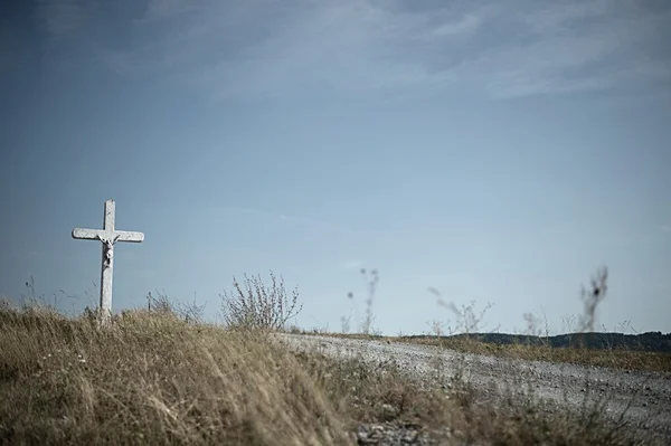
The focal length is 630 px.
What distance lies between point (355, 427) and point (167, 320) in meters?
7.78

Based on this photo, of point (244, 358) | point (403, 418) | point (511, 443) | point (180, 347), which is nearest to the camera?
point (511, 443)

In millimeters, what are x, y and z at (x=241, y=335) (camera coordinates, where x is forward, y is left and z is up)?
(10422, 1568, -1874)

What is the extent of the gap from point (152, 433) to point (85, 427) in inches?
42.1

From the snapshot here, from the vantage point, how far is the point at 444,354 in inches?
564

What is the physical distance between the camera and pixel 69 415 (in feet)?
27.0

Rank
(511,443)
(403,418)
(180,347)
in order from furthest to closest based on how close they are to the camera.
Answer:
(180,347) > (403,418) > (511,443)

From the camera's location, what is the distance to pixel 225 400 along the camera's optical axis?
23.1 ft

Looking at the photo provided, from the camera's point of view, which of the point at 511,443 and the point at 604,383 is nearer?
the point at 511,443

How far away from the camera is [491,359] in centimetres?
1403

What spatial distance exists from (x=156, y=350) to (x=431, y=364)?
504cm

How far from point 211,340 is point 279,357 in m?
1.41

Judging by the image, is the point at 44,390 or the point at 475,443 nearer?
the point at 475,443

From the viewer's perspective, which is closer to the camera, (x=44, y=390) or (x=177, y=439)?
(x=177, y=439)

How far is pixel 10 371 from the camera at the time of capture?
37.0ft

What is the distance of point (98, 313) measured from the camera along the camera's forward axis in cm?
1514

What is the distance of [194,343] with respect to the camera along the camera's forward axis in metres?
10.1

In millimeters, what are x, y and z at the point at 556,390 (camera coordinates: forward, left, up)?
(10914, -3838, -2915)

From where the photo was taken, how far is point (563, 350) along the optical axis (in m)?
17.6

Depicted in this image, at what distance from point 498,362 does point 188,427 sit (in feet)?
26.3

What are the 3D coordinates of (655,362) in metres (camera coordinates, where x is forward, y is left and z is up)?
(15.36, -7.84, -3.42)

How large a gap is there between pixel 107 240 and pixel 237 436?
10.7m

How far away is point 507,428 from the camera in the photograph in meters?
6.22
